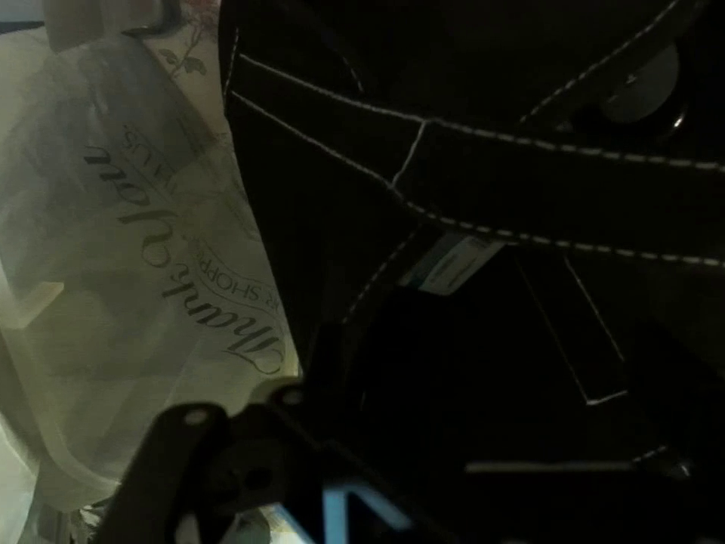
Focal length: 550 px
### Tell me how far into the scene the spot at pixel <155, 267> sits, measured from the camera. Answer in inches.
approximately 13.2in

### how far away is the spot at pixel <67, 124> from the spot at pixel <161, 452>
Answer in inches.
approximately 10.3in

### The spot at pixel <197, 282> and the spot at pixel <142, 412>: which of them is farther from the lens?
the spot at pixel <197, 282>

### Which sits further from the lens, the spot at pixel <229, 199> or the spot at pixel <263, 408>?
the spot at pixel <229, 199>

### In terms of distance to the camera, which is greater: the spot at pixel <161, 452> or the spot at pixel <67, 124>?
the spot at pixel <67, 124>

